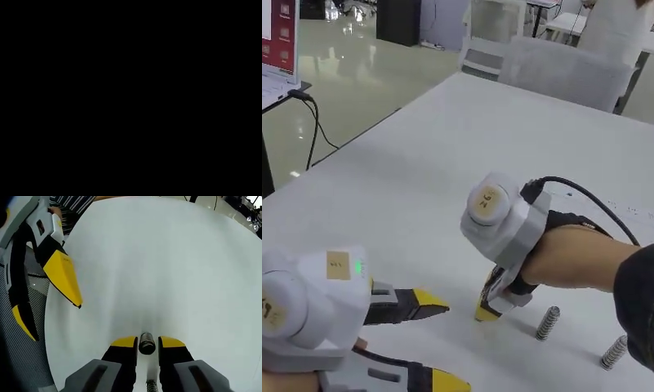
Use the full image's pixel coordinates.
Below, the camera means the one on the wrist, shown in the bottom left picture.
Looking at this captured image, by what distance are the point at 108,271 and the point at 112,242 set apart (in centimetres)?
6.6

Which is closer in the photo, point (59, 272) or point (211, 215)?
point (59, 272)

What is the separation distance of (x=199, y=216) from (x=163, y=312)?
11.59 inches

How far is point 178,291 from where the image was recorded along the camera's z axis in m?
0.15

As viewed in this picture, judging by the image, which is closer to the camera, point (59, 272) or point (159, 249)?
point (59, 272)

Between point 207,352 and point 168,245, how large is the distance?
0.672 feet

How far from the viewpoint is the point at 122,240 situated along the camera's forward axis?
0.606ft

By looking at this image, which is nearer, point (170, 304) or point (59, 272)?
point (59, 272)

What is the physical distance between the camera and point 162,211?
0.20 metres

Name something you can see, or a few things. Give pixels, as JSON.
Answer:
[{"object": "spring", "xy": [146, 343]}]

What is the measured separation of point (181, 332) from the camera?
0.13m

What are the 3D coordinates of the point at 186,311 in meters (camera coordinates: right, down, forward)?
(0.082, 0.026, 0.139)

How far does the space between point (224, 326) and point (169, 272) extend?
0.14 metres

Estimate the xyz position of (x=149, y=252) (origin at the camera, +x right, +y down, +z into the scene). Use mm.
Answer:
(32, -72, 171)

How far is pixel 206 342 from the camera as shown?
12.0cm

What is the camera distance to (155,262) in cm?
16.5

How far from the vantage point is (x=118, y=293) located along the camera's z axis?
15.8 centimetres

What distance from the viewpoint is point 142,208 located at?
212 mm
